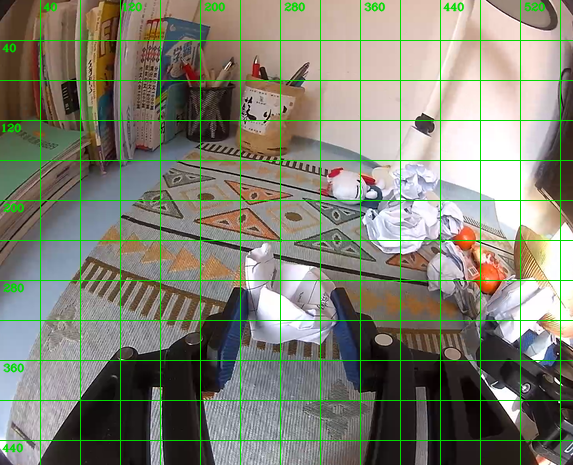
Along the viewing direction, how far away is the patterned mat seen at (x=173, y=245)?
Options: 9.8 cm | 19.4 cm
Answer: 19.4 cm
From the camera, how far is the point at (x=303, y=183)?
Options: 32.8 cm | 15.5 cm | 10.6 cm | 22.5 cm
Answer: 32.8 cm
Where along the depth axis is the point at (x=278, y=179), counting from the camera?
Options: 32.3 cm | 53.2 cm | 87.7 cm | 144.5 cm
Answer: 32.3 cm
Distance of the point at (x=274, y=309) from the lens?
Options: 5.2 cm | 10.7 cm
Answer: 10.7 cm
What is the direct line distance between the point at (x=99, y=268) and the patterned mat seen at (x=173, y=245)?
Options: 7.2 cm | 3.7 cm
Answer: 7.2 cm
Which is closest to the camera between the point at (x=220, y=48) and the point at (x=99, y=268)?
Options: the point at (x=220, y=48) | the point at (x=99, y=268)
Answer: the point at (x=99, y=268)
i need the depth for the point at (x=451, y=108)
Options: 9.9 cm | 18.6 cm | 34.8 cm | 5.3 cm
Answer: 34.8 cm
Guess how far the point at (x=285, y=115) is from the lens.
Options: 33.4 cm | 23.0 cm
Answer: 33.4 cm
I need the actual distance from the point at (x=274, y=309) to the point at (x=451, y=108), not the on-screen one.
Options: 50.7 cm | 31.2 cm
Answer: 50.7 cm
